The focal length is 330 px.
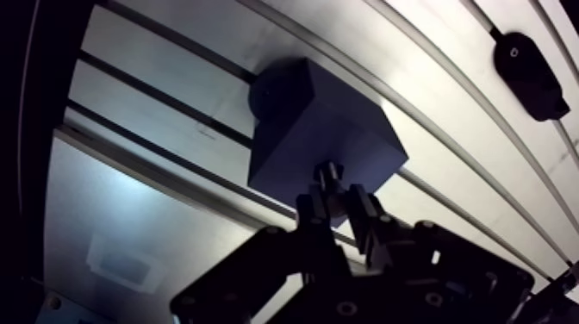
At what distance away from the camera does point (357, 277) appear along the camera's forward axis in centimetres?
9.8

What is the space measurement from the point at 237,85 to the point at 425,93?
15.0 cm

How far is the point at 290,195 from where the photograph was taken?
0.693ft

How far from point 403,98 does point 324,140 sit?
0.358 feet

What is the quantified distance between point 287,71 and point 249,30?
0.134ft

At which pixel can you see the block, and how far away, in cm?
[310,121], 18.1 cm

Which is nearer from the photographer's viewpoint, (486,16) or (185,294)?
(185,294)

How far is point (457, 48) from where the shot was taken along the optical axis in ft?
0.72

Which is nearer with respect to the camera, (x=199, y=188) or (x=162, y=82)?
(x=162, y=82)

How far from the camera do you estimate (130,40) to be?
22.0 cm

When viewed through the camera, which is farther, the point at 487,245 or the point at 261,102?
the point at 487,245

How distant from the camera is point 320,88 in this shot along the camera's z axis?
18.8 centimetres

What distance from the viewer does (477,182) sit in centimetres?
29.8

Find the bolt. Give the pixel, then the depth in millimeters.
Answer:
[329, 178], 189 millimeters

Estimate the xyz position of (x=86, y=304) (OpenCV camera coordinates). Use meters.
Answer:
(-0.311, 0.228, 0.440)

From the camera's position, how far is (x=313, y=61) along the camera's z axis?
0.750 ft

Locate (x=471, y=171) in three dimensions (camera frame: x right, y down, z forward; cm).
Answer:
(19.5, 0.7, 29.1)

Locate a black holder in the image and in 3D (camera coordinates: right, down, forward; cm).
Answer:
(527, 63), at (21.0, -8.5, 20.8)

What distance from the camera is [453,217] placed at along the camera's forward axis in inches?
12.91

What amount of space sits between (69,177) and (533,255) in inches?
24.76
